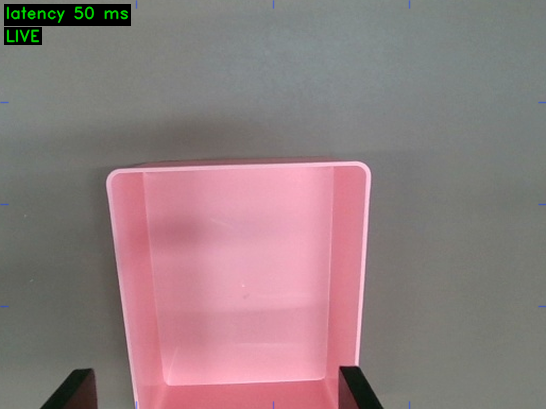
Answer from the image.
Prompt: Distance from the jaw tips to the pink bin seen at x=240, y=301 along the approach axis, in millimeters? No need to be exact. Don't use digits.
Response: three hundred forty-seven millimetres

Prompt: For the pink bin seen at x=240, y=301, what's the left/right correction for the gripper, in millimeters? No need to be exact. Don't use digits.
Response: right nine millimetres

